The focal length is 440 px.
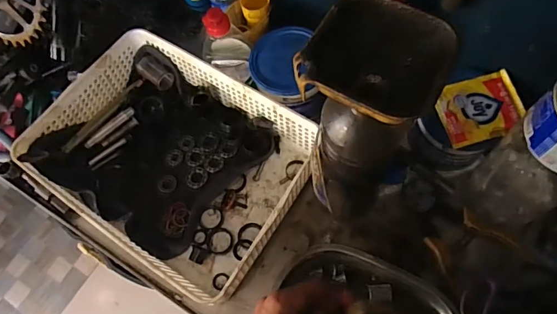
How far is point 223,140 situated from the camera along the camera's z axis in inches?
24.30

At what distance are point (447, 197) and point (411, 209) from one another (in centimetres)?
5.2

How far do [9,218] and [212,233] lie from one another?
1.26m

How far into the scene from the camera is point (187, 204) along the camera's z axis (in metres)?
0.58

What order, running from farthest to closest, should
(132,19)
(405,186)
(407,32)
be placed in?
(132,19), (405,186), (407,32)

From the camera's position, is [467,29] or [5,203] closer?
[467,29]

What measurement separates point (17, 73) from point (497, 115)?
25.35 inches

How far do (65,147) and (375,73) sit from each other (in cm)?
44.2

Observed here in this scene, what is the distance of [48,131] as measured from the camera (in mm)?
571

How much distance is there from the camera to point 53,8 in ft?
1.50

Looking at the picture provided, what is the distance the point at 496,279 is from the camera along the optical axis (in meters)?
0.51

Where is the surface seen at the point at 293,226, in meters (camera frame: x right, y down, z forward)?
(0.019, 0.091, 0.571)

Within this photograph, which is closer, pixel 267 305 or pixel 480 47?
pixel 267 305

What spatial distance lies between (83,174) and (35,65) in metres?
0.18

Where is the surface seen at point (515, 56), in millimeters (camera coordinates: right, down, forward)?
(267, -113, 490)

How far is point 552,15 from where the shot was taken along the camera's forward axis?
1.378ft

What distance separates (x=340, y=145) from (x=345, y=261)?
215 mm

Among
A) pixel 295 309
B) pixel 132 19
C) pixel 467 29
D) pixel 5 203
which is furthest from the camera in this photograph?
pixel 5 203

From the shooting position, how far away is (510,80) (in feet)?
1.69

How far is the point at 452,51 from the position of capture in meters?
0.29

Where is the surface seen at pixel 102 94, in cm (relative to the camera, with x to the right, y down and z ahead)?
(-25.2, -9.0, 62.6)

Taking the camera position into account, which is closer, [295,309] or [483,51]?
[295,309]

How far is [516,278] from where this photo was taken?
50.8 centimetres
